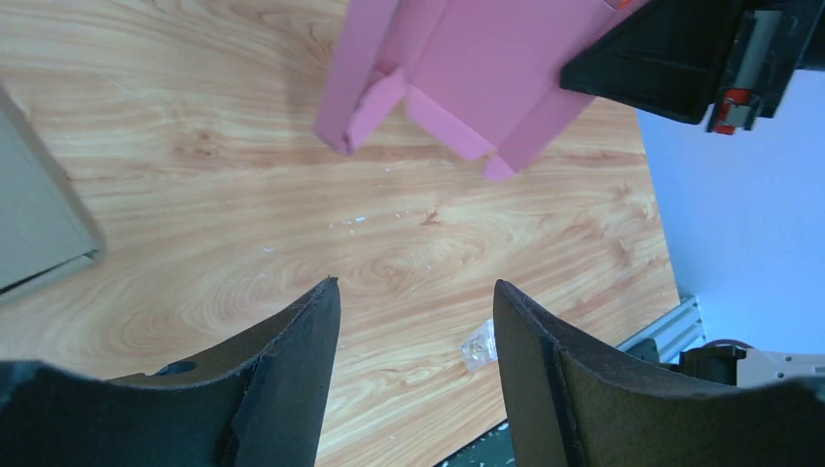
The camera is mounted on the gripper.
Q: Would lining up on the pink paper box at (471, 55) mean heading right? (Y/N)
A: Y.
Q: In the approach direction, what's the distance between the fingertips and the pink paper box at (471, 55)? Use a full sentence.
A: Ignoring sideways offset, the pink paper box at (471, 55) is ahead of the fingertips along the gripper's axis by 16.0 centimeters.
